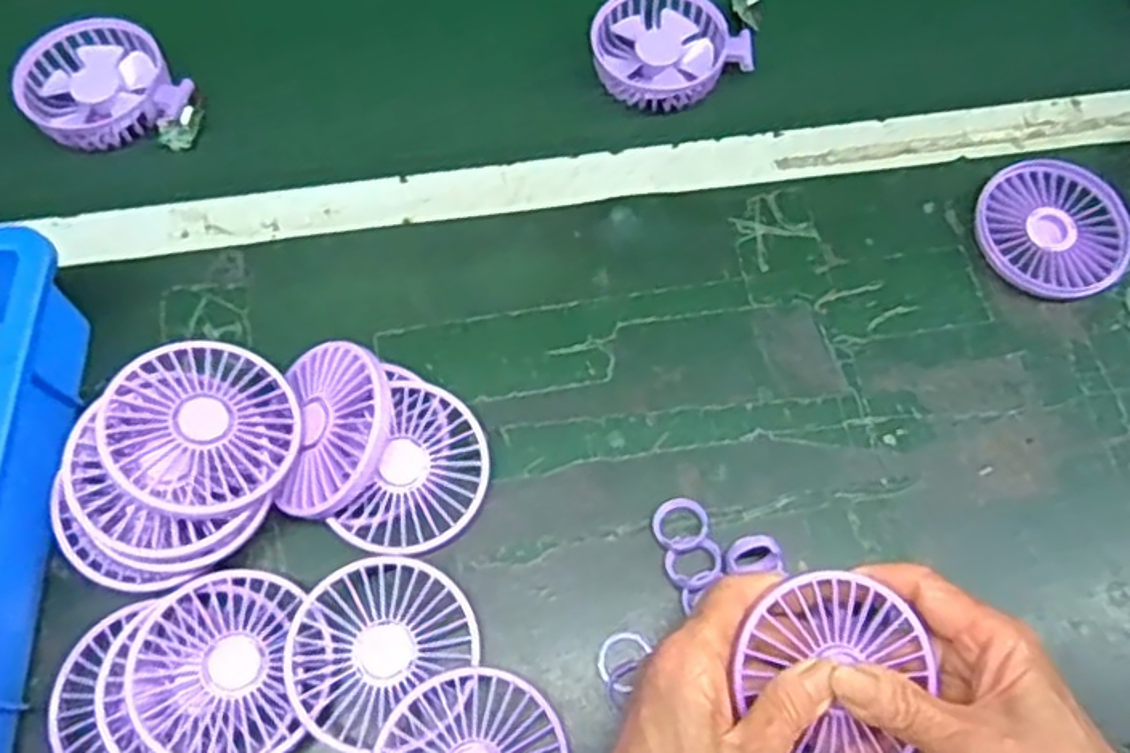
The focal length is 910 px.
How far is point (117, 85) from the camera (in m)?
0.575
